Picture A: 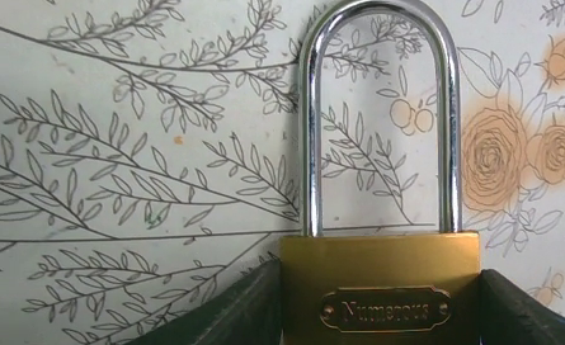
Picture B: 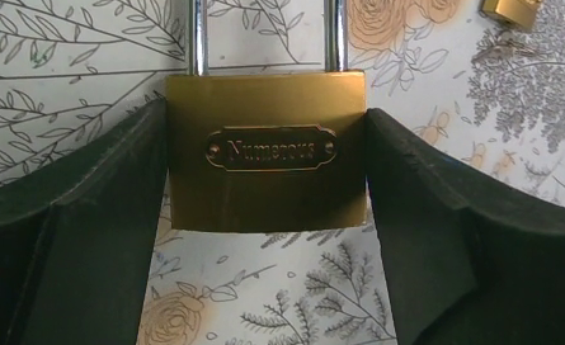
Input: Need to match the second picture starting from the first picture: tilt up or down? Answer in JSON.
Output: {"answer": "down"}
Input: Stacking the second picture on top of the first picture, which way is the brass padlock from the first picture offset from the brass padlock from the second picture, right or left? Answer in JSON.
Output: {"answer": "right"}
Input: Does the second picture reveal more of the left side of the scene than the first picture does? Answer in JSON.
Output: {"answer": "no"}
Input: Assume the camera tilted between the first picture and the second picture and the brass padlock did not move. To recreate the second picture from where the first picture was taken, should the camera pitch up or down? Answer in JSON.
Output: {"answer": "down"}
